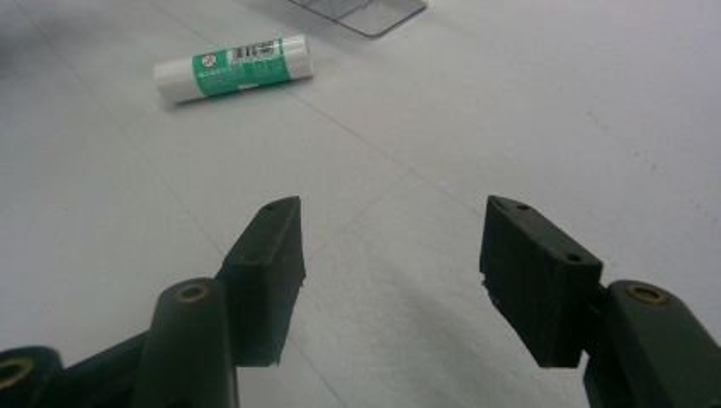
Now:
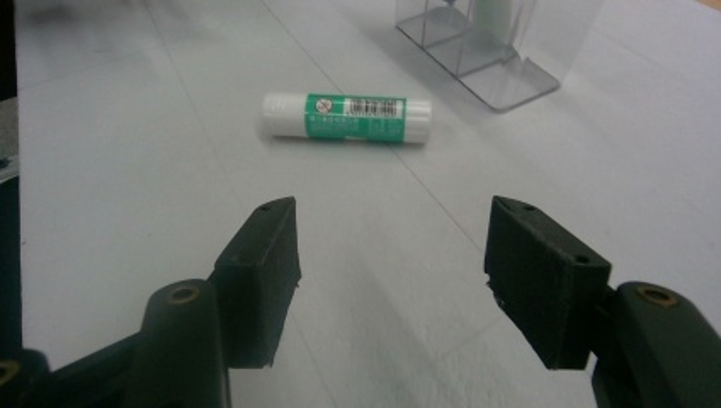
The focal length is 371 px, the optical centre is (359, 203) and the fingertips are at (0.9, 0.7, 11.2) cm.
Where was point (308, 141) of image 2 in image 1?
[207, 100]
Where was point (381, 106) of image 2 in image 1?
[260, 48]
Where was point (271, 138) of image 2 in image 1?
[172, 106]
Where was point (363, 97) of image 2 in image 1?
[243, 46]
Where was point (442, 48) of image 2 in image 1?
[319, 3]
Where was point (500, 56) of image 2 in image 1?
out of view
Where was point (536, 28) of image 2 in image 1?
out of view
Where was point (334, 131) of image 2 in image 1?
[225, 83]
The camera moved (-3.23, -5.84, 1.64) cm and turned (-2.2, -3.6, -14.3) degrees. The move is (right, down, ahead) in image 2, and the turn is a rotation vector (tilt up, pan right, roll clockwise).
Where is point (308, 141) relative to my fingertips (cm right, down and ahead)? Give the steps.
Same point in image 1: (207, 100)
Lens distortion: small
Corrected for the turn = (207, 100) rotated by (2.2, 3.6, 14.3) degrees = (263, 56)
Disparity in y = 56 − 141 = -85 px
Pixels from centre = 56 − 203 = -147 px
Depth = (focal length × move down − pixels from centre × move ahead) / disparity = (371 × (-5.84) − (-147) × 1.64) / (-85) = (-2166.64 − (-241.08)) / (-85) = -1925.56 / (-85) = 22.7 cm
Right of the camera = (x − centre x) × depth / focal length = (308 − 359) × 22.7 / 371 = -3.1 cm
Down from the camera = (y − centre y) × depth / focal length = (141 − 203) × 22.7 / 371 = -3.8 cm
Offset = (right, down, depth) − fingertips = (-3.1, -3.8, 22.7) − (0.9, 0.7, 11.2) = (-4.0, -4.5, 11.5) cm
Is that point where the fingertips would close? no
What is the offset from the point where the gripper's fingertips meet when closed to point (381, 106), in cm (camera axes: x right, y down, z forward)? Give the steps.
Same point in image 1: (260, 48)
Lens distortion: small
Corrected for the turn = (260, 48) rotated by (2.2, 3.6, 14.3) degrees = (326, 16)
Disparity in y = 16 − 106 = -90 px
Pixels from centre = 16 − 203 = -187 px
Depth = (focal length × move down − pixels from centre × move ahead) / disparity = (371 × (-5.84) − (-187) × 1.64) / (-90) = (-2166.64 − (-306.68)) / (-90) = -1859.96 / (-90) = 20.7 cm
Right of the camera = (x − centre x) × depth / focal length = (381 − 359) × 20.7 / 371 = 1.2 cm
Down from the camera = (y − centre y) × depth / focal length = (106 − 203) × 20.7 / 371 = -5.4 cm
Offset = (right, down, depth) − fingertips = (1.2, -5.4, 20.7) − (0.9, 0.7, 11.2) = (0.3, -6.1, 9.5) cm
Is that point where the fingertips would close? no
